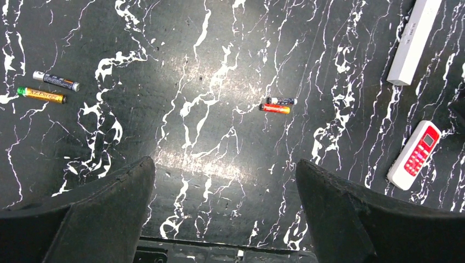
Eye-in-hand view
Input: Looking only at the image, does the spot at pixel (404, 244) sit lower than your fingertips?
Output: yes
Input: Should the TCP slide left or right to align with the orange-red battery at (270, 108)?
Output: right
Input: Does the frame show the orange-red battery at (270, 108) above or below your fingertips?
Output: above
